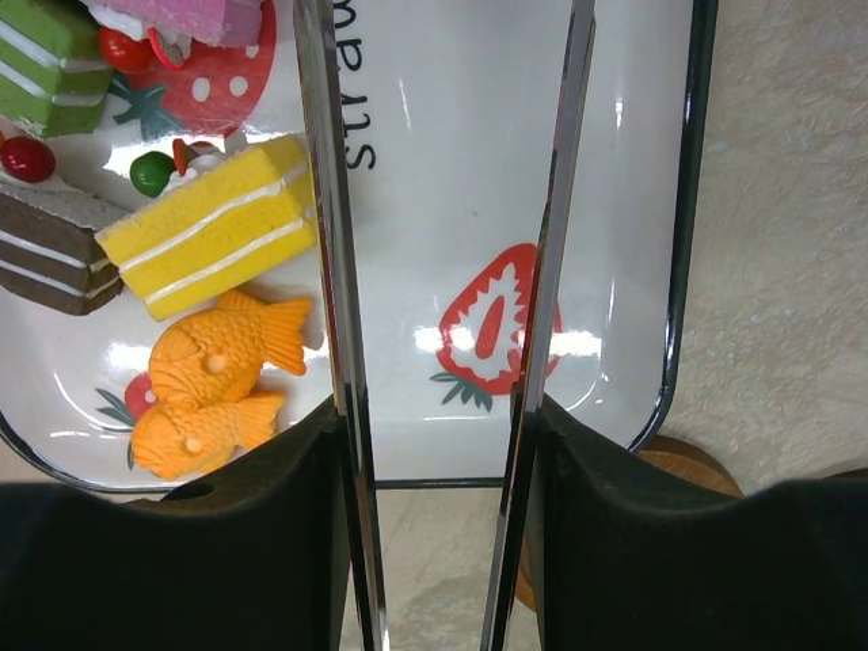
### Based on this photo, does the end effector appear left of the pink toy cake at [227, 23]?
no

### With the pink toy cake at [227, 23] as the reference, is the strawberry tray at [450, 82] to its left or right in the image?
right

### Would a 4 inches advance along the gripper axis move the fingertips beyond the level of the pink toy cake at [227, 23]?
yes

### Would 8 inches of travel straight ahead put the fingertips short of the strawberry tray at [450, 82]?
no

